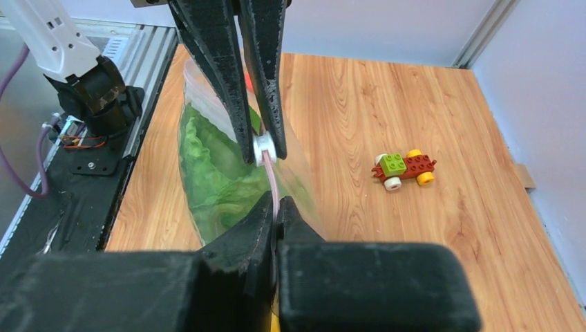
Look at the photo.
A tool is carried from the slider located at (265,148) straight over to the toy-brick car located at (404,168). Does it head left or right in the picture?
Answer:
right
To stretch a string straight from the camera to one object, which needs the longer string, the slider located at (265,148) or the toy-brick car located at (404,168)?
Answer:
the toy-brick car
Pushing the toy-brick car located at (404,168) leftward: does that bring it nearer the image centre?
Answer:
yes
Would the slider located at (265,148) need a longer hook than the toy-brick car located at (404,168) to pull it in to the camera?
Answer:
no
